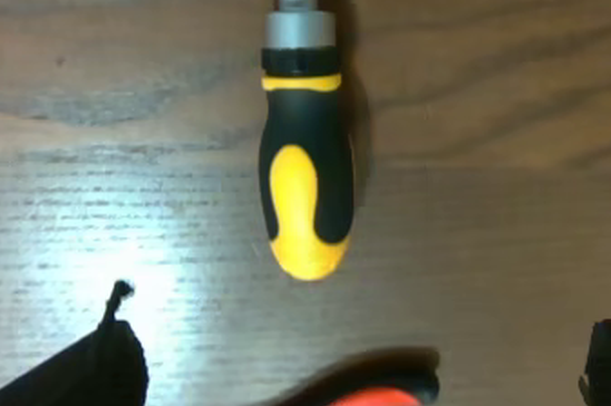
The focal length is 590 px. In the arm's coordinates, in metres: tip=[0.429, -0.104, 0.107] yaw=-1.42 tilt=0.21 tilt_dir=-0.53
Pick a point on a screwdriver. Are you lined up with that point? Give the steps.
Screwdriver: pixel (303, 156)
Going straight down, the gripper lands at: (324, 191)
Gap right in the picture ≈ -0.005 m
Gap up in the picture ≈ 0.011 m
Picture right, in the arm's axes = (cos(yaw), sin(yaw)) = (cos(-1.42), sin(-1.42)) = (0.150, -0.989)
Picture up, in the arm's axes = (-sin(yaw), cos(yaw)) = (0.989, 0.150)
Move = gap right × picture right + gap up × picture up = -0.005 × (0.150, -0.989) + 0.011 × (0.989, 0.150) = (0.010, 0.007) m
Goal = tip + move = (0.429, -0.104) + (0.010, 0.007) = (0.439, -0.097) m
Distance to move = √(0.010² + 0.007²) = 0.012 m
Lined up (within 0.02 m)? 0.012 < 0.02, so yes
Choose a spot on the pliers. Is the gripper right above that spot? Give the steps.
Pliers: pixel (363, 392)
Going straight down, the gripper lands at: (324, 191)
Gap right in the picture ≈ 0.017 m
Gap up in the picture ≈ -0.090 m
Picture right, in the arm's axes = (cos(yaw), sin(yaw)) = (cos(-1.42), sin(-1.42)) = (0.150, -0.989)
Picture up, in the arm's axes = (-sin(yaw), cos(yaw)) = (0.989, 0.150)
Move = gap right × picture right + gap up × picture up = 0.017 × (0.150, -0.989) + (-0.090) × (0.989, 0.150) = (-0.086, -0.030) m
Goal = tip + move = (0.429, -0.104) + (-0.086, -0.030) = (0.343, -0.134) m
Distance to move = √((-0.086)² + (-0.030)²) = 0.091 m
Lined up (within 0.02 m)? 0.091 ≥ 0.02, so no
